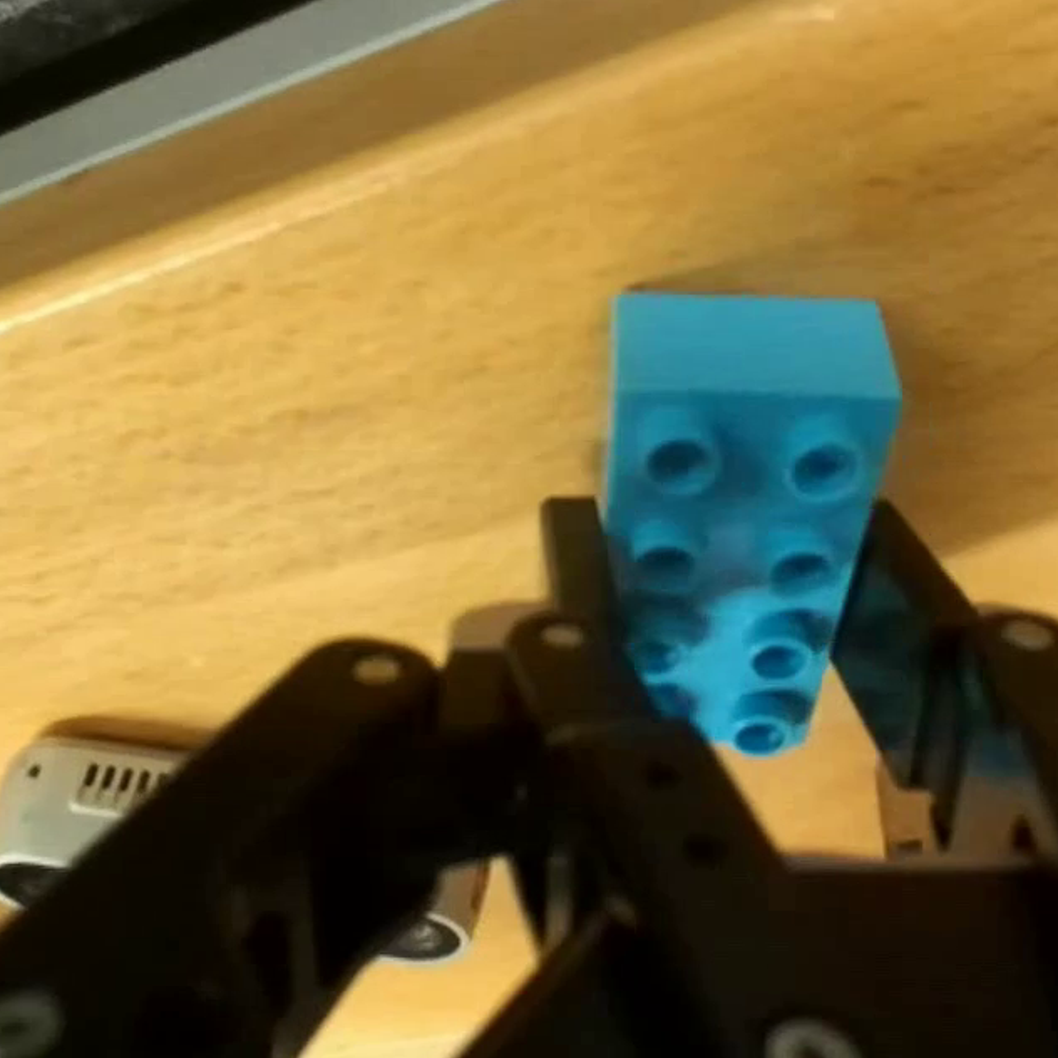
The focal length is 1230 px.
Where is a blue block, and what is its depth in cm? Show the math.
Pixel: (757, 394)
Edge pixels: (602, 514), (863, 531)
Apparent span = sqrt((863 - 602)^2 + (531 - 514)^2) = 262 px
Real span ≈ 3.1 cm
Distance from the camera = focal length * real span / apparent span = 1230 * 3.1 / 262 = 14.6 cm
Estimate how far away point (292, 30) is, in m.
0.199
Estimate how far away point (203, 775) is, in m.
0.102
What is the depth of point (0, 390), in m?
0.171
